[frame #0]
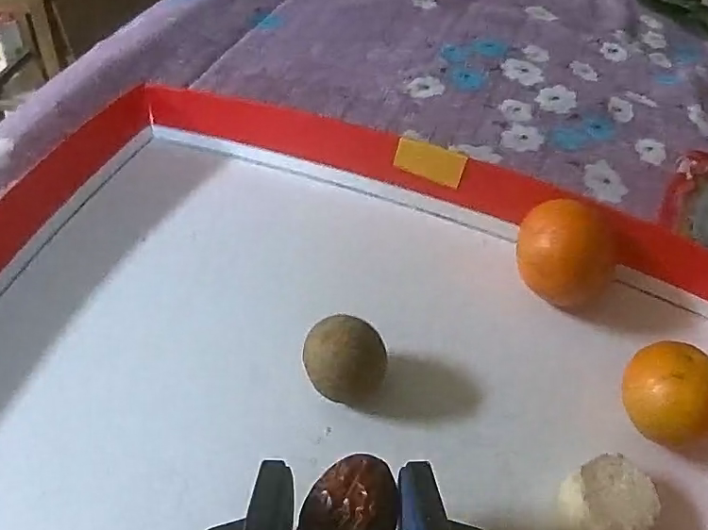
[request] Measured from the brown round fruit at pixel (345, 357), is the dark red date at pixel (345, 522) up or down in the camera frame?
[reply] down
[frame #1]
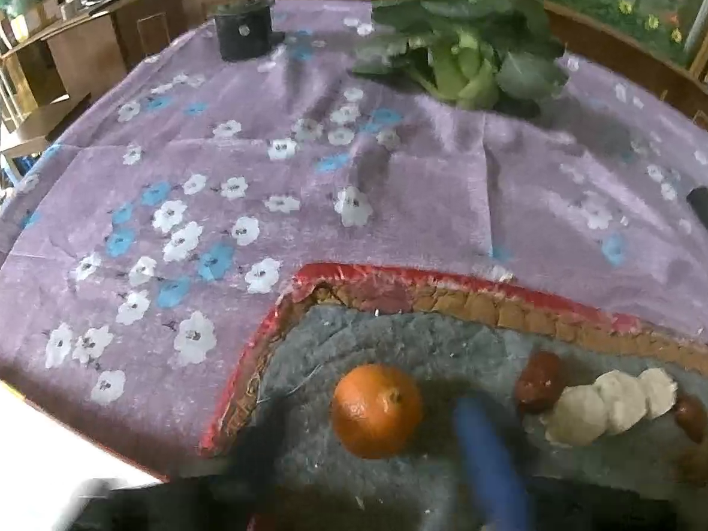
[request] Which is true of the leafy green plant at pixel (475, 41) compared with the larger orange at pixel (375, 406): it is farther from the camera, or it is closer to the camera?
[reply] farther
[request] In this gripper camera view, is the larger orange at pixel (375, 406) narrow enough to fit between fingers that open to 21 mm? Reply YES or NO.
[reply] NO
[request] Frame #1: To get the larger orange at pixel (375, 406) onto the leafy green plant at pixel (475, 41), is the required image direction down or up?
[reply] up
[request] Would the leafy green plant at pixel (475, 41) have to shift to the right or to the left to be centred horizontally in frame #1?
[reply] left
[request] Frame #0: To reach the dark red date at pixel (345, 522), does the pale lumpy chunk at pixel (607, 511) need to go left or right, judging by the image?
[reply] left
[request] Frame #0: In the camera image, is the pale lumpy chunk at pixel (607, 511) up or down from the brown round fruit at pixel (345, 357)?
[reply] down
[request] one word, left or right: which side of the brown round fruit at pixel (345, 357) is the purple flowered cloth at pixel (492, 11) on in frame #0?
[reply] right
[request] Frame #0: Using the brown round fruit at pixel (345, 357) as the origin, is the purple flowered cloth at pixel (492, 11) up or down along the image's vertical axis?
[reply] up
